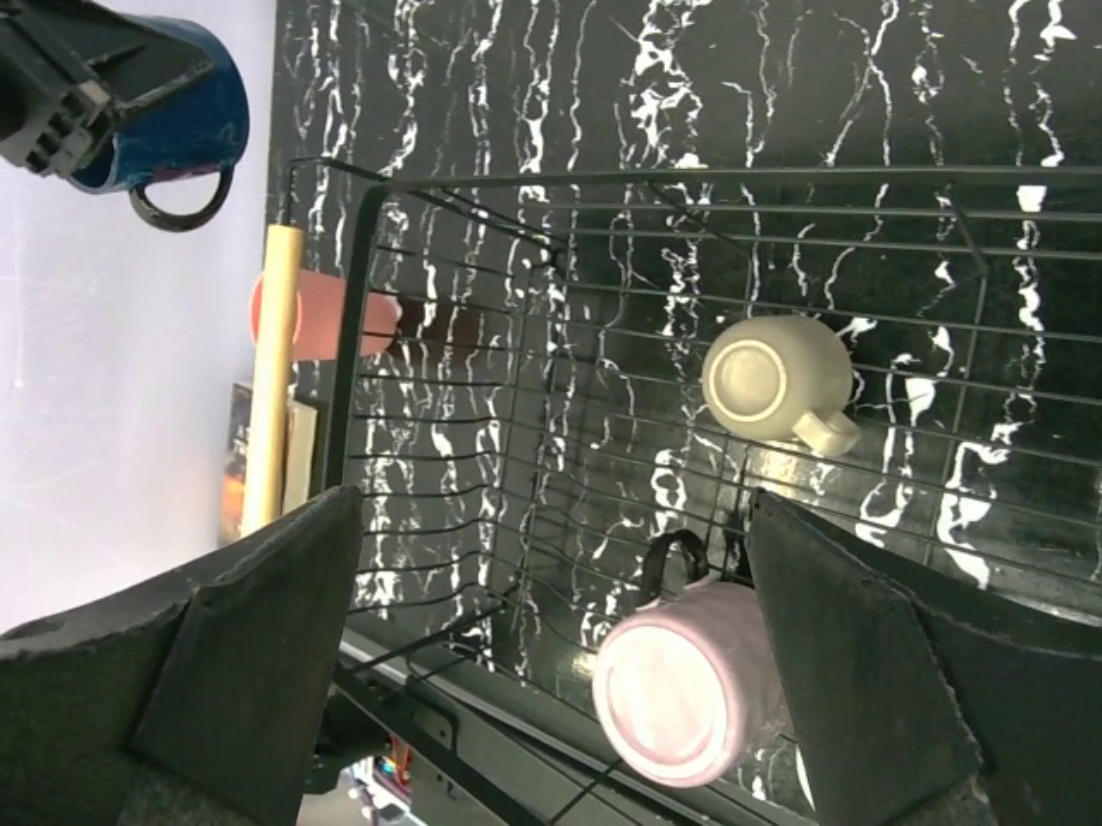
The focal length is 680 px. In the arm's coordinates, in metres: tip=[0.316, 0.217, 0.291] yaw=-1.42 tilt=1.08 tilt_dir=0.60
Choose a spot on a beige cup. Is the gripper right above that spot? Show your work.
Beige cup: at (779, 370)
Where the gripper would land: (878, 471)
Offset right in the image ≈ -0.022 m
Offset up in the image ≈ 0.049 m
Image right, in the arm's axes = (cos(yaw), sin(yaw)) = (cos(-1.42), sin(-1.42)) = (0.150, -0.989)
Image up, in the arm's axes = (-sin(yaw), cos(yaw)) = (0.989, 0.150)
Move = offset right · image right + offset up · image up = -0.022 · (0.150, -0.989) + 0.049 · (0.989, 0.150) = (0.045, 0.029) m
Target = tip + move = (0.316, 0.217) + (0.045, 0.029) = (0.361, 0.246) m
Distance to move = √(0.045² + 0.029²) = 0.054 m
Lined up (within 0.02 m)? 0.054 ≥ 0.02, so no
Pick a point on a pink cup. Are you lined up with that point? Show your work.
Pink cup: at (319, 291)
Where the gripper would land: (878, 471)
Offset right in the image ≈ -0.387 m
Offset up in the image ≈ 0.142 m
Image right, in the arm's axes = (cos(yaw), sin(yaw)) = (cos(-1.42), sin(-1.42)) = (0.150, -0.989)
Image up, in the arm's axes = (-sin(yaw), cos(yaw)) = (0.989, 0.150)
Move = offset right · image right + offset up · image up = -0.387 · (0.150, -0.989) + 0.142 · (0.989, 0.150) = (0.082, 0.404) m
Target = tip + move = (0.316, 0.217) + (0.082, 0.404) = (0.398, 0.621) m
Distance to move = √(0.082² + 0.404²) = 0.412 m
Lined up (within 0.02 m)? 0.412 ≥ 0.02, so no
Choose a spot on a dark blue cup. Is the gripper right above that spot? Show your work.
Dark blue cup: at (193, 136)
Where the gripper would land: (878, 471)
Offset right in the image ≈ -0.282 m
Offset up in the image ≈ 0.186 m
Image right, in the arm's axes = (cos(yaw), sin(yaw)) = (cos(-1.42), sin(-1.42)) = (0.150, -0.989)
Image up, in the arm's axes = (-sin(yaw), cos(yaw)) = (0.989, 0.150)
Move = offset right · image right + offset up · image up = -0.282 · (0.150, -0.989) + 0.186 · (0.989, 0.150) = (0.142, 0.307) m
Target = tip + move = (0.316, 0.217) + (0.142, 0.307) = (0.458, 0.524) m
Distance to move = √(0.142² + 0.307²) = 0.338 m
Lined up (within 0.02 m)? 0.338 ≥ 0.02, so no
